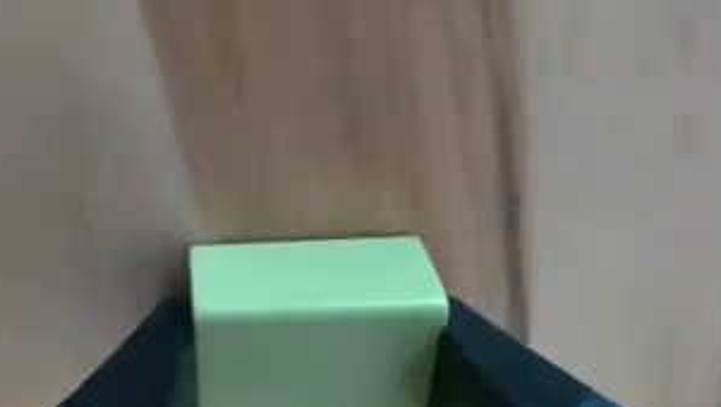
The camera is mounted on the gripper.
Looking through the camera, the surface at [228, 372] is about 3.7 inches away.
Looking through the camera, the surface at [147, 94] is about 3.5 inches away.
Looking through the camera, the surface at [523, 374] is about 3.3 inches away.
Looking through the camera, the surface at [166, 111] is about 3.5 inches away.
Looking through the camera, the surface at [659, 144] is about 4.3 inches away.
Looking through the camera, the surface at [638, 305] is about 4.9 inches away.
